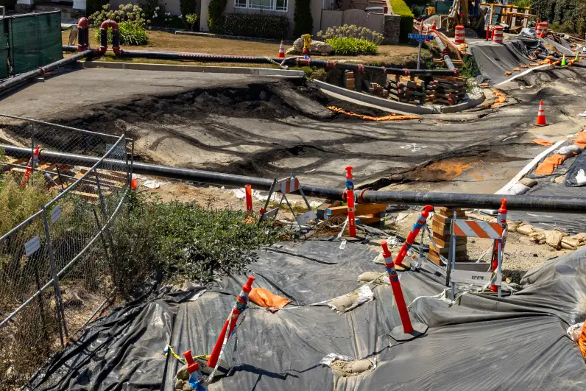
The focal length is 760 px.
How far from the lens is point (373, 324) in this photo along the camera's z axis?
8.40m

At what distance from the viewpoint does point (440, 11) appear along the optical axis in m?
50.6

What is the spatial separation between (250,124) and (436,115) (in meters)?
7.59

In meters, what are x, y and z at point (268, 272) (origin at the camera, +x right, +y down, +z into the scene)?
(-0.32, 1.02, 10.21)

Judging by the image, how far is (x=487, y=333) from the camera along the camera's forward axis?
7310mm

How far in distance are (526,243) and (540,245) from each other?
0.26m

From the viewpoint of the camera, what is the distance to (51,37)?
80.0 feet

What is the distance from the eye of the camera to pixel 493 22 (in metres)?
50.4

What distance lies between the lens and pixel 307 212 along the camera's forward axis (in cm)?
1261

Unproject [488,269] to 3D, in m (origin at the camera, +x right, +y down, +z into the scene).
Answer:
(2.54, 0.95, 9.83)

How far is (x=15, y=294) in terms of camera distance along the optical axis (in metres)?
9.19

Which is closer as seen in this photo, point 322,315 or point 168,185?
point 322,315

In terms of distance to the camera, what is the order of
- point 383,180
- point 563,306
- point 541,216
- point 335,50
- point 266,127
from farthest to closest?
point 335,50
point 266,127
point 383,180
point 541,216
point 563,306

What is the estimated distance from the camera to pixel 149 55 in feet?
90.5

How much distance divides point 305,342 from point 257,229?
11.7ft

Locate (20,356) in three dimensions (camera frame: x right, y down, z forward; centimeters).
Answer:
(-293, 173, 853)

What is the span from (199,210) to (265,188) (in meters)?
1.95

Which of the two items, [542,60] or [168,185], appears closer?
[168,185]

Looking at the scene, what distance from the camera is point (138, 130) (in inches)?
746

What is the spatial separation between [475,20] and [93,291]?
4064cm

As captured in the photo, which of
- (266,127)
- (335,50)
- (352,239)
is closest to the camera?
(352,239)

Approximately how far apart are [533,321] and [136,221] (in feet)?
19.0

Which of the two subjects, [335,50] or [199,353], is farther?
[335,50]
